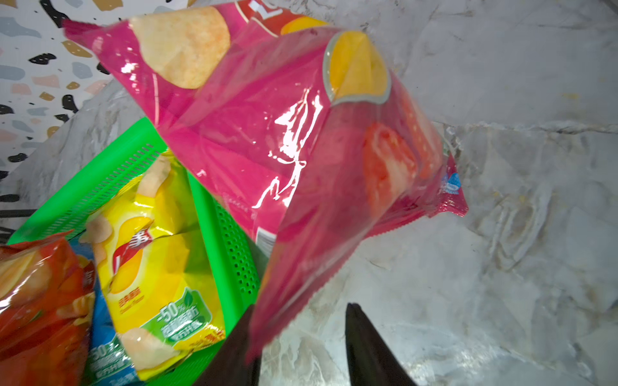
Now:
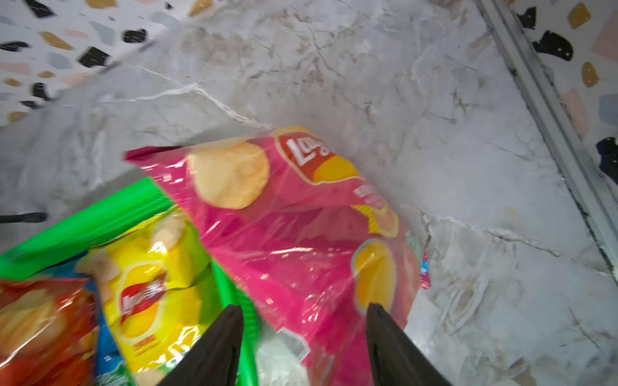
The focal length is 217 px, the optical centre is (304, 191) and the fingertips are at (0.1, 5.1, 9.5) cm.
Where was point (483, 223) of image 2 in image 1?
[530, 119]
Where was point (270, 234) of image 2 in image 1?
[230, 99]
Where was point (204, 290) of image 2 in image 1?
[193, 240]
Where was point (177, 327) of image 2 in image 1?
[162, 277]
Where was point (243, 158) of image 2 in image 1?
[196, 18]
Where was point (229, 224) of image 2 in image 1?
[185, 103]
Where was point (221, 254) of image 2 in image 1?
[179, 139]
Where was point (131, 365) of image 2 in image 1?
[117, 325]
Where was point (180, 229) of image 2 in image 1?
[165, 172]
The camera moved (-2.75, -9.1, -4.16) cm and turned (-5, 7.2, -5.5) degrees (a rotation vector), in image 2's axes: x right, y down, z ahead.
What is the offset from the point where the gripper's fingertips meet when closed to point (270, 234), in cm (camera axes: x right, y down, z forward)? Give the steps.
Match in image 1: (230, 99)
Lens distortion: small
Corrected for the turn = (230, 99) rotated by (5, -7.2, 5.5) degrees = (205, 61)
Shift in y = 61 - 234 = -173 px
Pixels from centre = 61 - 191 = -130 px
Depth = (focal length * move down - pixels from centre * move ahead) / shift = (217 * (-9.1) - (-130) * (-4.16)) / (-173) = (-1974.7 - 540.8) / (-173) = -2515.5 / (-173) = 14.5 cm
Right of the camera ~ -2.3 cm
Down from the camera ~ 2.7 cm
Offset = (right, down, depth) - fingertips = (-2.3, 2.7, 14.5) - (0.1, 5.1, 9.5) = (-2.4, -2.4, 5.0) cm
Would closing now pinch that exact spot? no
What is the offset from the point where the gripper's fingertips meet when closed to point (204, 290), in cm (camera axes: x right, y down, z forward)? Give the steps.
Match in image 1: (193, 240)
Lens distortion: small
Corrected for the turn = (193, 240) rotated by (5, -7.2, 5.5) degrees = (154, 211)
Shift in y = 211 - 290 = -79 px
Pixels from centre = 211 - 191 = 20 px
Depth = (focal length * move down - pixels from centre * move ahead) / shift = (217 * (-9.1) - 20 * (-4.16)) / (-79) = (-1974.7 - (-83.2)) / (-79) = -1891.5 / (-79) = 23.9 cm
Right of the camera ~ -11.0 cm
Down from the camera ~ 10.2 cm
Offset = (right, down, depth) - fingertips = (-11.0, 10.2, 23.9) - (0.1, 5.1, 9.5) = (-11.1, 5.1, 14.4) cm
Would closing now pinch that exact spot? no
